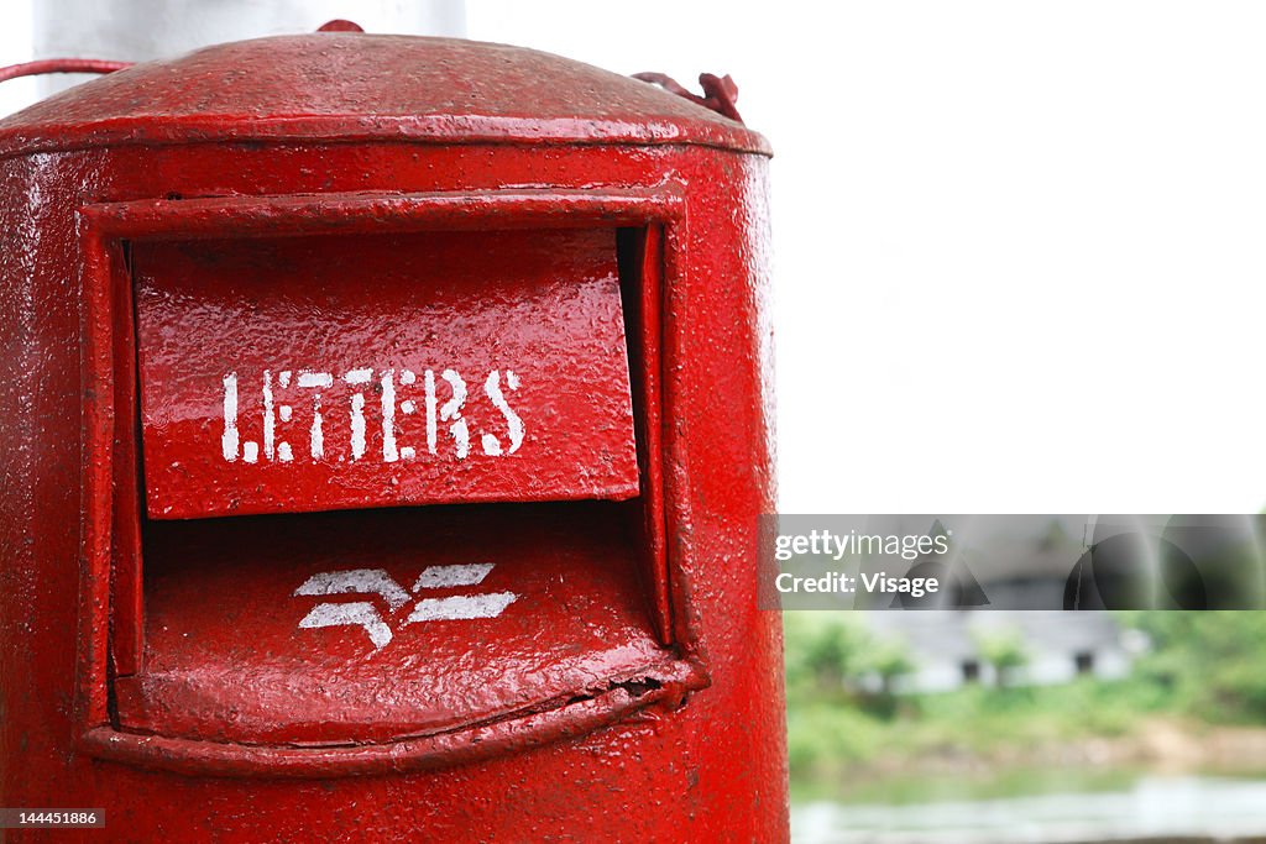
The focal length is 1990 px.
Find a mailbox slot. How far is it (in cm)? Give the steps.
Pixel: (385, 481)
Edge pixels: (106, 557), (658, 400)
Apparent size = √((658 − 106)² + (557 − 400)²) = 574 px
Actual size ≈ 26.6 cm
Depth = focal length × actual size / apparent size = 1990 × 26.6 / 574 = 92.2 cm
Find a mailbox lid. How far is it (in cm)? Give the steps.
Pixel: (382, 370)
Edge pixels: (140, 377), (626, 366)
Apparent size = √((626 − 140)² + (377 − 366)²) = 486 px
Actual size ≈ 22.4 cm
Depth = focal length × actual size / apparent size = 1990 × 22.4 / 486 = 91.7 cm
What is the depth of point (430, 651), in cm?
92.4
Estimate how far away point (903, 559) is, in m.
1.16
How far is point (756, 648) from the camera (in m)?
1.00
